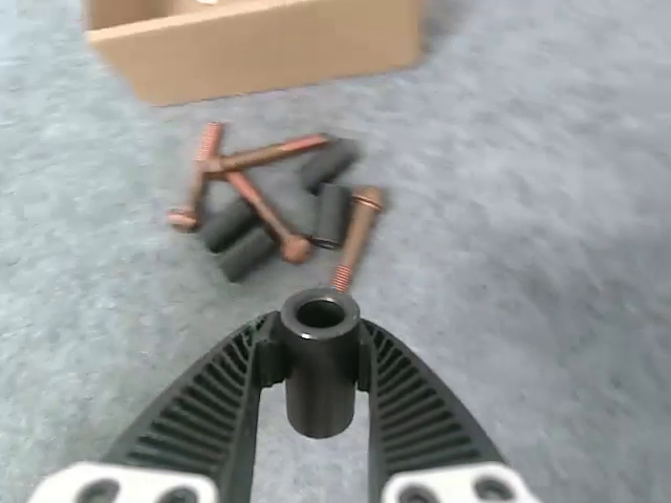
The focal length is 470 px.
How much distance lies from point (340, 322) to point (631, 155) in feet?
0.711

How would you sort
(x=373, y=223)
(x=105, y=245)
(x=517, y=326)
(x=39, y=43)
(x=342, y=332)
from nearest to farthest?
(x=342, y=332)
(x=517, y=326)
(x=373, y=223)
(x=105, y=245)
(x=39, y=43)

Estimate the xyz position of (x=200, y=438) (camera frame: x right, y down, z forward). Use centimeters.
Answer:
(-2.6, 3.4, 8.5)

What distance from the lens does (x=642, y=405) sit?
225mm

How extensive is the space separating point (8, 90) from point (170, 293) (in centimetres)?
22.3

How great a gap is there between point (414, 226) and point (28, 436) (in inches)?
10.15

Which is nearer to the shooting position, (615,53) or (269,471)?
(269,471)

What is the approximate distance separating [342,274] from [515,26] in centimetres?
18.7

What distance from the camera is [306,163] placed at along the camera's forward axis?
27.7 cm

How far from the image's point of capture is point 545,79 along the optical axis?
0.914ft

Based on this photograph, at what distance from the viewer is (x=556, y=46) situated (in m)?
0.283

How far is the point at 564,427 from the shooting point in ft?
0.750

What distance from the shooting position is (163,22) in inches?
9.89

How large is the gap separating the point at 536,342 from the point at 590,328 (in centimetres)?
2.7

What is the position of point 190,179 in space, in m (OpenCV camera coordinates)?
(-0.100, -0.047, 0.306)

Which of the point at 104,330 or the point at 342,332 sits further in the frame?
the point at 104,330

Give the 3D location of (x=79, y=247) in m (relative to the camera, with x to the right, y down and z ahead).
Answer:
(-0.173, -0.003, 0.308)

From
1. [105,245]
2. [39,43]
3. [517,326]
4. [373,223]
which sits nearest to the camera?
[517,326]

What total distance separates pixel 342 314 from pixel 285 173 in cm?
18.8

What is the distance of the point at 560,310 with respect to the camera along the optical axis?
0.797 ft

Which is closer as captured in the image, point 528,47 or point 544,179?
point 544,179

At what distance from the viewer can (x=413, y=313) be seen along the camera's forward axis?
257 millimetres

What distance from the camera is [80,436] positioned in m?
0.272
